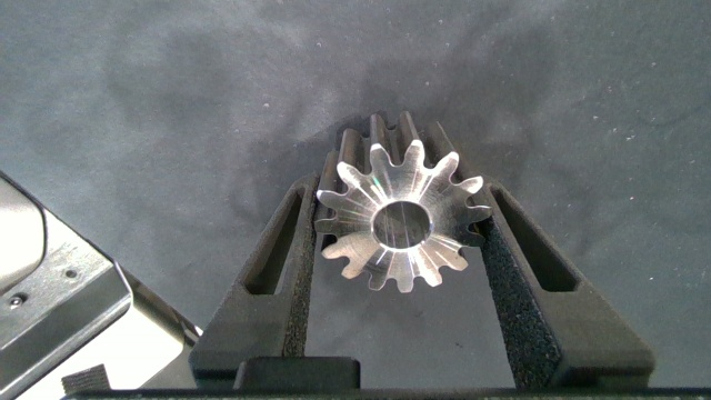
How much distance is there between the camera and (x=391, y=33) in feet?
0.39

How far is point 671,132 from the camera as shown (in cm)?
13.2

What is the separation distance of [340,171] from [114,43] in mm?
98

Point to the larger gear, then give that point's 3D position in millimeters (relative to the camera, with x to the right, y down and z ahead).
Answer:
(358,253), at (-1, 16, 106)

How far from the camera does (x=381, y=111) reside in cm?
13.3

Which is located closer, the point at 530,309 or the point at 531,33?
the point at 530,309

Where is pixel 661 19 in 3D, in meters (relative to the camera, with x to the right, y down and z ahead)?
(0.096, -0.057, 0.114)

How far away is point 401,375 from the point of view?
21.4 cm

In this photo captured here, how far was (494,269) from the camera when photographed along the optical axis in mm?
96

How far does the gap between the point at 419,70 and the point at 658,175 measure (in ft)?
0.34

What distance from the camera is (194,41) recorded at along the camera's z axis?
0.12 meters

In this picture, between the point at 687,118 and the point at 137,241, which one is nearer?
the point at 687,118

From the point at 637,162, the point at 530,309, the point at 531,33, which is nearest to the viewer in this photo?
the point at 530,309

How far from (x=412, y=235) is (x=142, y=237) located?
0.14m

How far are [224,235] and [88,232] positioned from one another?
6.7 centimetres

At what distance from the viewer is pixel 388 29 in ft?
0.39

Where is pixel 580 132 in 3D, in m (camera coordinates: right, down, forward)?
(0.082, -0.025, 0.134)

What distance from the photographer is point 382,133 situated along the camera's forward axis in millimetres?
106
